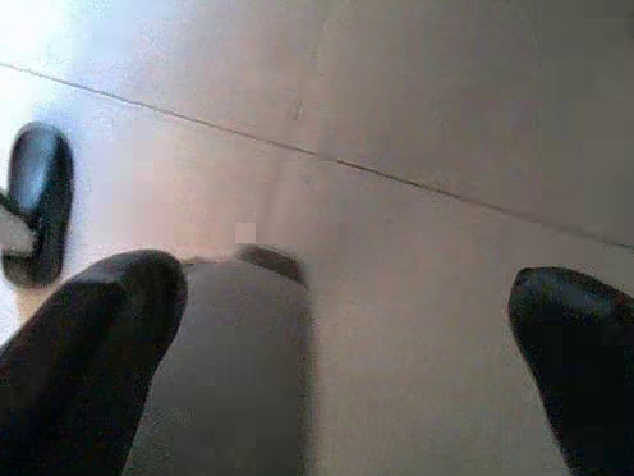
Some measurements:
- Camera distance of the surface at (569, 306)?
- Relative to the camera, the surface at (569, 306) sits at a depth of 0.086 metres.
- Quick one: depth of the surface at (81, 311)?
- From the lens, the surface at (81, 311) is about 0.068 metres away.
- Which is further into the scene, the surface at (9, 215) or the surface at (169, 285)?
- Of the two, the surface at (9, 215) and the surface at (169, 285), the farther is the surface at (9, 215).
- Check: the surface at (391, 33) nearer than 0.4 metres to camera?
- no
- Say how far the surface at (77, 103) is from the surface at (77, 152).
- The 3D distance between the surface at (77, 103) and the surface at (77, 152) comes to 0.058 metres.
